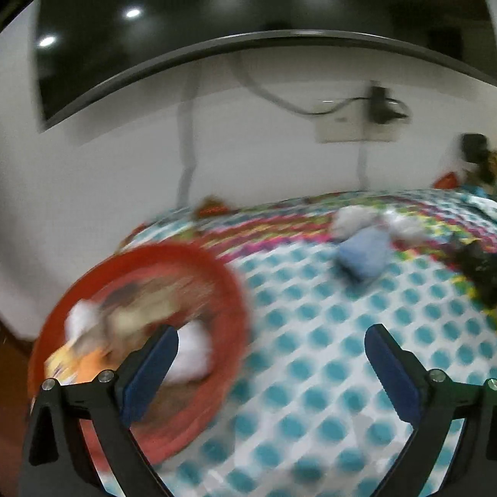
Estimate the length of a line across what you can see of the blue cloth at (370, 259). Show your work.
Physical span ≈ 5.8 cm
Endpoints: (354, 234), (381, 274)
Span in pixels = sqrt((381 - 354)^2 + (274 - 234)^2) = 48 px
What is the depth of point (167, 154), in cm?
39.7
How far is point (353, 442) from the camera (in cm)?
14.0
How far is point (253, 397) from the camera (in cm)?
18.6
